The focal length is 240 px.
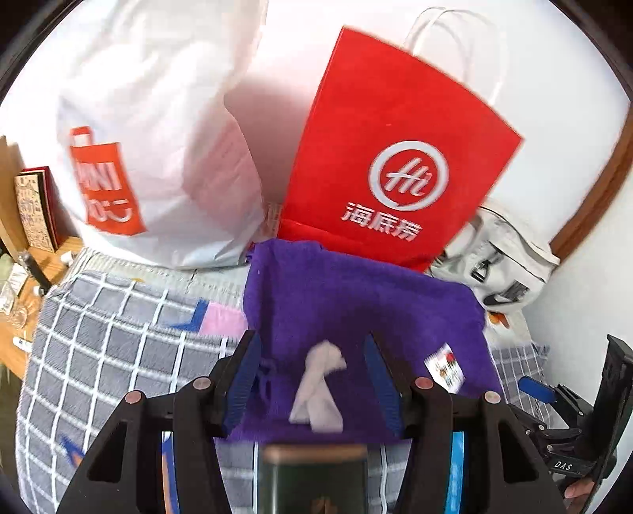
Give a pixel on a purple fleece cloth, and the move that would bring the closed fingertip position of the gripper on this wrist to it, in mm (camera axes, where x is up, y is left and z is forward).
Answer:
(355, 300), offset (3, -54, 169)

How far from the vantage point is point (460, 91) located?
0.464 ft

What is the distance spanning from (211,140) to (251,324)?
0.503 feet

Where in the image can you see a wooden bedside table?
[33, 308]

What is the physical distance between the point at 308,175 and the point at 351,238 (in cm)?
9.8

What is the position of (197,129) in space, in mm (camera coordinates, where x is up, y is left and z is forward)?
(90, 71, 119)

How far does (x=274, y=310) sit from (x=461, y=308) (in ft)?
0.937

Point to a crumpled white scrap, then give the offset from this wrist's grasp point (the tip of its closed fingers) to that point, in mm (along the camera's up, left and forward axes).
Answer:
(317, 388), offset (-69, -4, 75)

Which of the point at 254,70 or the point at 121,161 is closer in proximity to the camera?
the point at 121,161

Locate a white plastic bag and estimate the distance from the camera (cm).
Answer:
[158, 139], 11.0 cm

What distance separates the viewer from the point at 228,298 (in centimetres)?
25.3

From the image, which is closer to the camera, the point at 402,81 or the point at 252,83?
the point at 402,81

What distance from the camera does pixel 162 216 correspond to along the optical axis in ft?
0.522

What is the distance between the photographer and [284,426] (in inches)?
6.94

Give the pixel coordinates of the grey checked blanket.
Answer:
(119,336)

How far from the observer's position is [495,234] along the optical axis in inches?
11.45

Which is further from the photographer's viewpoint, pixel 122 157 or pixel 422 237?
pixel 422 237

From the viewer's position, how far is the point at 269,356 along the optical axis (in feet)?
0.724

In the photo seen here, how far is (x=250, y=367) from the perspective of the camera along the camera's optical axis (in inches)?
3.89

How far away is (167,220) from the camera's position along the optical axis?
6.53 inches

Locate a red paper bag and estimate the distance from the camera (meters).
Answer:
[395,158], 0.206 meters

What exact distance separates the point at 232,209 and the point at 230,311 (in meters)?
0.104

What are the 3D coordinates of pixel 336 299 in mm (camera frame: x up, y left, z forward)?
(-29, -29, 291)
